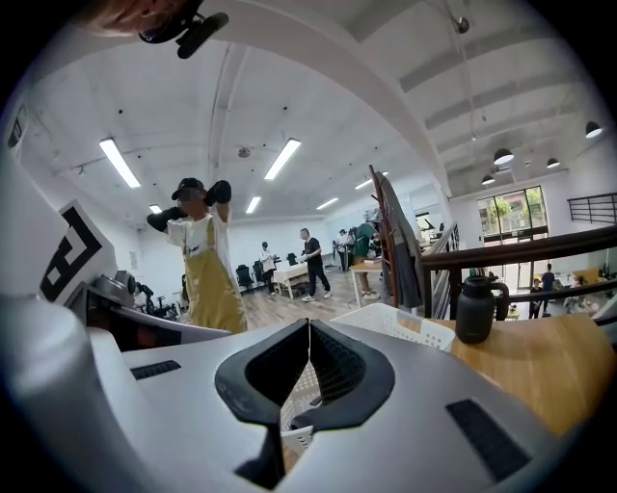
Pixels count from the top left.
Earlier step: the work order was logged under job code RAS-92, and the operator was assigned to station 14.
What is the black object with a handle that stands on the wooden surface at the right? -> It is a jug or flask with a handle.
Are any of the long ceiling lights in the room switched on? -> Yes, several of the long ceiling lights are lit.
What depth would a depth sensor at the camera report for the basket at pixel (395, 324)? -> Approximately 0.32 metres.
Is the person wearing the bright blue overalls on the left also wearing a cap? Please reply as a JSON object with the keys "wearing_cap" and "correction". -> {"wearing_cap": true, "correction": "The overalls are yellowish-tan, not bright blue."}
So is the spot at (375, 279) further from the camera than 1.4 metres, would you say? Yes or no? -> Yes.
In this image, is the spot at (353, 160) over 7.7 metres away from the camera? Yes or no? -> No.
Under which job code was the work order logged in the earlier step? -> Job code RAS-92.
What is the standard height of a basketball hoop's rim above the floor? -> 10 feet (about 3.05 metres).
